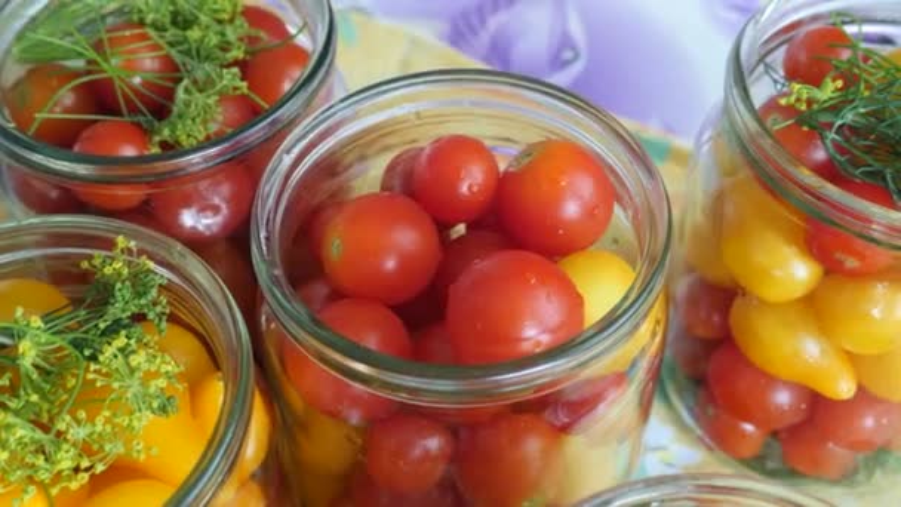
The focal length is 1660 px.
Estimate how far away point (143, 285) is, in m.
0.346
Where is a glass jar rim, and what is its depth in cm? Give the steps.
Pixel: (449, 375)
Opposite edges: (251, 236), (666, 269)
Size in pixels = sqrt((666 - 251)^2 + (269 - 236)^2) = 416 px
True size: about 8.7 cm
Distance from the camera = focal length * true size / size in pixels = 1660 * 8.7 / 416 = 34.7 cm
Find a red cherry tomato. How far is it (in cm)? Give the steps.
Pixel: (511, 309)
Opposite edges: (448, 323), (578, 292)
Size in pixels = sqrt((578 - 448)^2 + (323 - 292)^2) = 134 px
True size: about 2.8 cm
Distance from the camera = focal length * true size / size in pixels = 1660 * 2.8 / 134 = 34.7 cm
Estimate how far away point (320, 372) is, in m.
0.355
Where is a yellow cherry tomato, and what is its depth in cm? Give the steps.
Pixel: (765, 243)
Opposite edges: (729, 181), (796, 298)
Size in pixels = sqrt((796 - 729)^2 + (298 - 181)^2) = 135 px
True size: about 3.2 cm
Distance from the camera = focal length * true size / size in pixels = 1660 * 3.2 / 135 = 39.3 cm
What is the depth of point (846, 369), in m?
0.398
